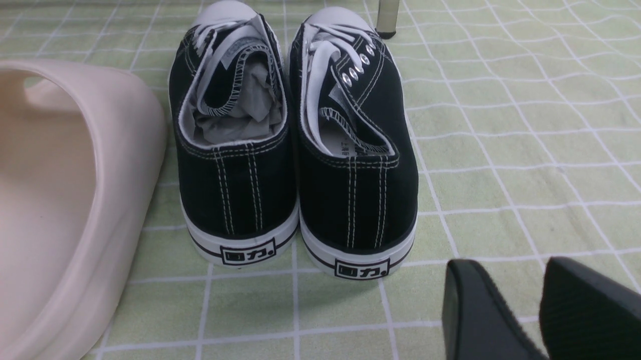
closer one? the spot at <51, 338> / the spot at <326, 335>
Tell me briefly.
The spot at <51, 338> is closer to the camera.
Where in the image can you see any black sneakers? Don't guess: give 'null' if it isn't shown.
<292, 201>
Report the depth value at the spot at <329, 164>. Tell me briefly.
Roughly 208 millimeters from the viewpoint.
